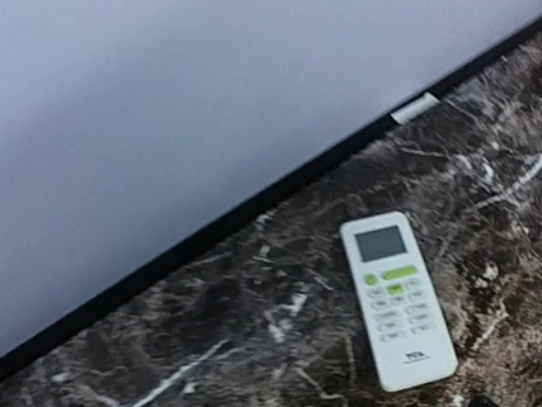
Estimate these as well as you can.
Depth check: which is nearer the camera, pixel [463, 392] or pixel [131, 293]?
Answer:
pixel [463, 392]
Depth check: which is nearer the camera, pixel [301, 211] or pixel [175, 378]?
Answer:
pixel [175, 378]
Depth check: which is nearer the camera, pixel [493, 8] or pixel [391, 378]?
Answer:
pixel [391, 378]
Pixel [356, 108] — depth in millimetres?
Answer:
431 mm
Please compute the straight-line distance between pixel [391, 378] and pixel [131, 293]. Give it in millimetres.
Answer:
232 mm
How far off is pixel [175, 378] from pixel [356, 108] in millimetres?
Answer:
305 mm
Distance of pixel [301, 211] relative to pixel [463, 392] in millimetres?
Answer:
202 mm
